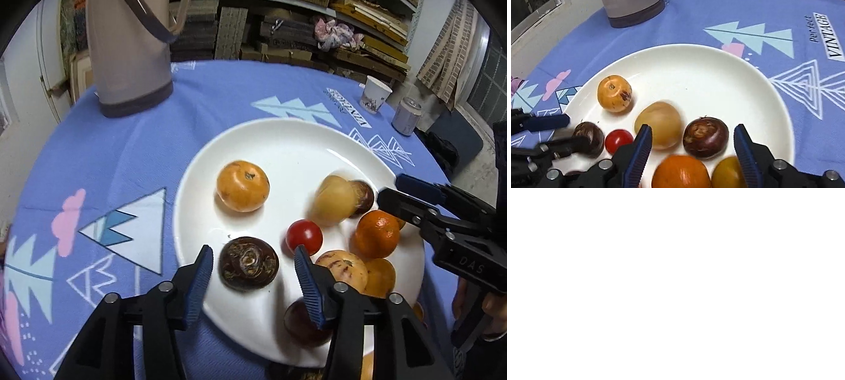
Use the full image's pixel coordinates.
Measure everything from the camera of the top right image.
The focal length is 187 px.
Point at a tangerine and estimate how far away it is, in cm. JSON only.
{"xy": [680, 182], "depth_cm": 11.6}
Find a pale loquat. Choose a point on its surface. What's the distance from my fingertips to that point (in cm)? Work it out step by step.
Where the fingertips would meet: pixel (693, 134), depth ≈ 12.9 cm
Pale loquat: pixel (659, 124), depth ≈ 15.6 cm
Ahead = object depth − fingertip depth = 15.6 − 12.9 = 2.7 cm
Right of the fingertips ≈ -2.9 cm
Down from the fingertips ≈ -0.1 cm
Total distance = √(ahead² + right² + down²) = √(2.7² + (-2.9)² + (-0.1)²) = 4.0 cm
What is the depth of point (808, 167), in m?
0.141
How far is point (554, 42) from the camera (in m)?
1.052
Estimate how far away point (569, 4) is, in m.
1.094
